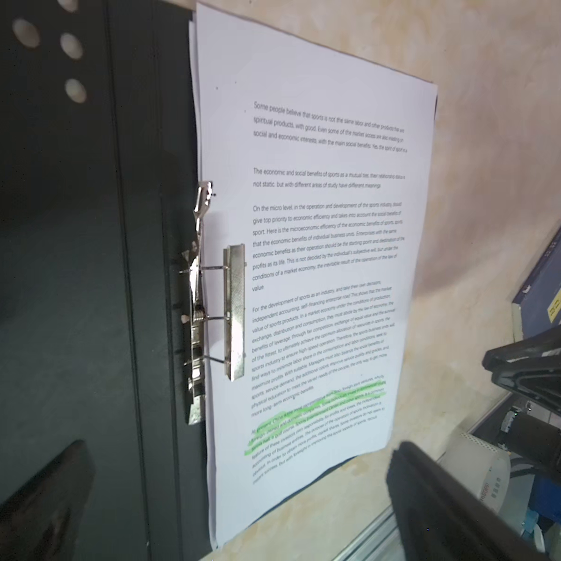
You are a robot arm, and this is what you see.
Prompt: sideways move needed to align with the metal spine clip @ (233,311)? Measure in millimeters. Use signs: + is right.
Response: -2

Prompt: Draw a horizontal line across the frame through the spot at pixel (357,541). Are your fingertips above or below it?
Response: above

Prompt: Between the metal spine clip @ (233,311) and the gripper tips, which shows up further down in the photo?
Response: the gripper tips

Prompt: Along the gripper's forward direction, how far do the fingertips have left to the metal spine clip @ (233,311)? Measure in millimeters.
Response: 80

